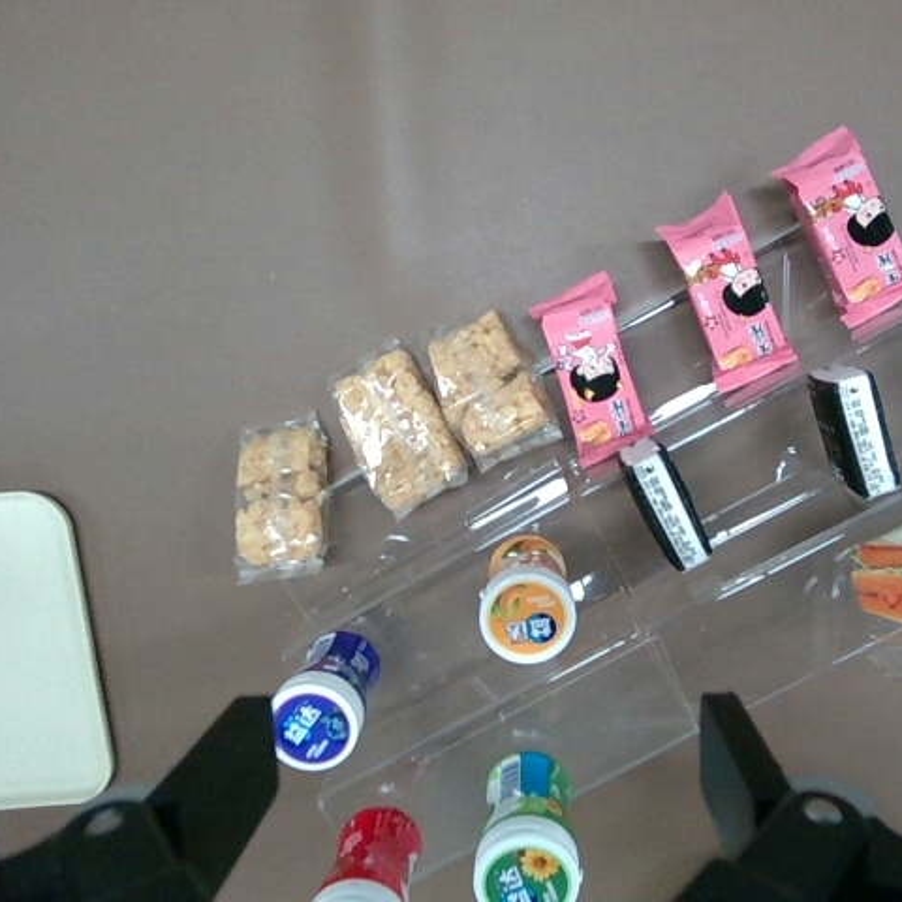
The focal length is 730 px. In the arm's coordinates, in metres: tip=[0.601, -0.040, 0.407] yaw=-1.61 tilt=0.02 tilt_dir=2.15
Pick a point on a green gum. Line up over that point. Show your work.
Green gum: at (530, 846)
Where the gripper would land: (539, 447)
Offset right in the picture ≈ -0.002 m
Offset up in the picture ≈ -0.174 m
Picture right, in the arm's axes = (cos(yaw), sin(yaw)) = (cos(-1.61), sin(-1.61)) = (-0.039, -0.999)
Picture up, in the arm's axes = (-sin(yaw), cos(yaw)) = (0.999, -0.039)
Move = offset right · picture right + offset up · picture up = -0.002 · (-0.039, -0.999) + (-0.174) · (0.999, -0.039) = (-0.174, 0.009) m
New position = tip + move = (0.601, -0.040) + (-0.174, 0.009) = (0.427, -0.031) m
Distance to move = √((-0.174)² + 0.009²) = 0.174 m
Lined up already (within 0.02 m)? 0.174 ≥ 0.02, so no
